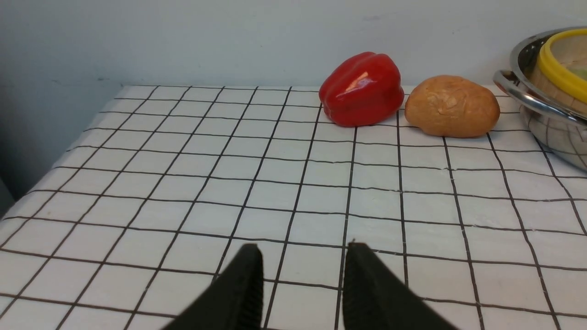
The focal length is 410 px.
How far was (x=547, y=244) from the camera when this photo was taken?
317 mm

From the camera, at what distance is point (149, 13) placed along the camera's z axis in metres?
0.518

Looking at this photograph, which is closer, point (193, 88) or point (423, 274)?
point (423, 274)

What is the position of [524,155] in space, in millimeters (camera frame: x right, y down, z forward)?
(225, -15, 409)

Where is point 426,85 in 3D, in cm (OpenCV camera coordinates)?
(13.5, -8.7, 42.7)

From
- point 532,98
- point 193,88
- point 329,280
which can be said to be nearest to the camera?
point 329,280

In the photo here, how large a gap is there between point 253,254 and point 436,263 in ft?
0.779

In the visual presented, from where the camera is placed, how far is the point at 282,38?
523mm

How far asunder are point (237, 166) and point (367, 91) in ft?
0.515

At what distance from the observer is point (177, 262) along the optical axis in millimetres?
317

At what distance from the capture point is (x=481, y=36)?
1.644ft

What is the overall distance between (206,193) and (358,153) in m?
0.157

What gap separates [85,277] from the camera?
31.0 cm

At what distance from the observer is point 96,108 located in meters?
0.612

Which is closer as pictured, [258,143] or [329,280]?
[329,280]

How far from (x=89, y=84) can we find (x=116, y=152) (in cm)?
20.3

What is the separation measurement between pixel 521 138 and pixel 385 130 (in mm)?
138

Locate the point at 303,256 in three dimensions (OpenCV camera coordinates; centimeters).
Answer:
(0.6, 6.6, 31.7)

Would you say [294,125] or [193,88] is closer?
[294,125]

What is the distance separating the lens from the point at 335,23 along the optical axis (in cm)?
50.6

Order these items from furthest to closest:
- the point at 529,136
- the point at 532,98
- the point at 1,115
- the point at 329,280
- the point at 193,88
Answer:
the point at 1,115
the point at 193,88
the point at 529,136
the point at 532,98
the point at 329,280

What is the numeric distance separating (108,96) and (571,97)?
22.13 inches

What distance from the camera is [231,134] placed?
464 millimetres
